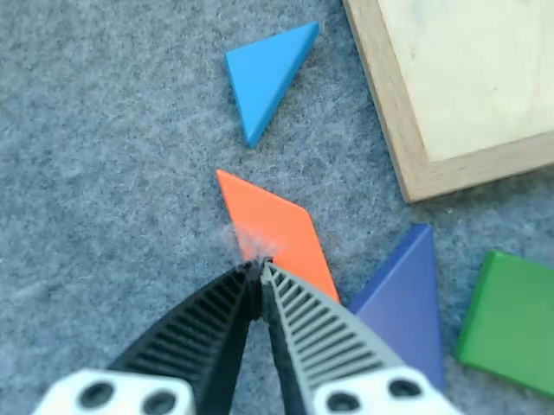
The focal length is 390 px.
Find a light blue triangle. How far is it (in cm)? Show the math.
Position in the image: (262, 68)
Endpoints: (227, 52), (288, 87)
Size in pixels = √((288 − 227)² + (87 − 52)²) = 70 px
Actual size ≈ 2.5 cm
Distance from the camera = focal length × actual size ÷ size in pixels = 390 × 2.5 ÷ 70 = 13.9 cm
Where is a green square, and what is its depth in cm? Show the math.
Position in the image: (506, 337)
Endpoints: (503, 376), (539, 265)
Size in pixels = √((539 − 503)² + (376 − 265)²) = 117 px
Actual size ≈ 3.4 cm
Distance from the camera = focal length × actual size ÷ size in pixels = 390 × 3.4 ÷ 117 = 11.3 cm
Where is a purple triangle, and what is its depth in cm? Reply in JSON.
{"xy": [396, 304], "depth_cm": 11.6}
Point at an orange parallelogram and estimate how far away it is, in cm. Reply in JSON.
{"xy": [268, 222], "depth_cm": 12.8}
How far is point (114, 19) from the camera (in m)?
0.155
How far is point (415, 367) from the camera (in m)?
0.115
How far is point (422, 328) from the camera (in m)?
0.116
